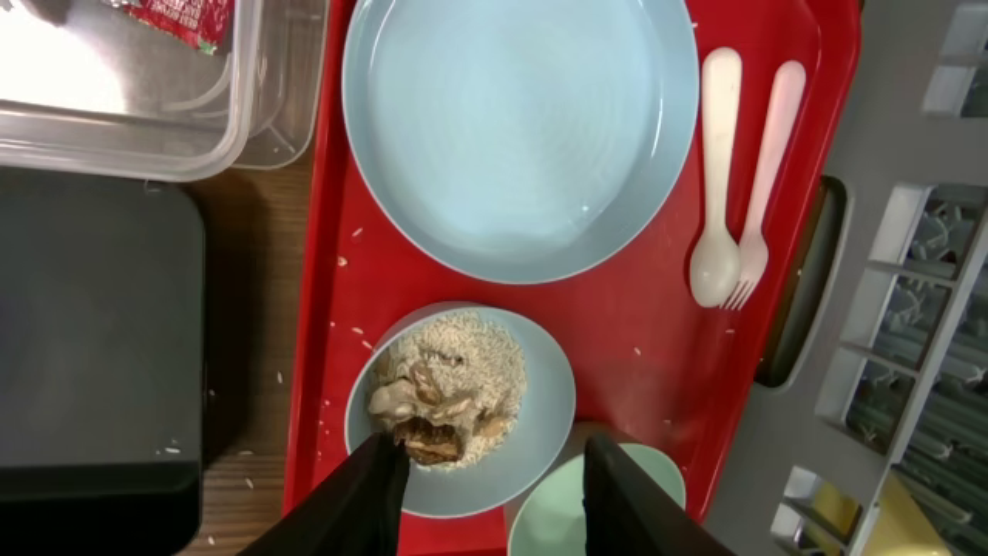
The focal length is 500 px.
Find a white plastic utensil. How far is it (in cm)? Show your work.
Location: (791, 76)
Edge pixels: (739, 308), (795, 62)
Size in the image = √((795 − 739)² + (308 − 62)²) = 252 px
True size ≈ 15.6 cm
Distance from the camera = focal length × true size / size in the image = 500 × 15.6 / 252 = 31.0 cm
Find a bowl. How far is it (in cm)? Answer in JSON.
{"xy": [519, 99], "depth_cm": 26.1}
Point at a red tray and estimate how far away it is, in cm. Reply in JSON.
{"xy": [619, 314], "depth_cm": 31.8}
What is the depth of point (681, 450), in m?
0.367
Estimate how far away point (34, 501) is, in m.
0.248
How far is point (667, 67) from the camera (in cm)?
26.9
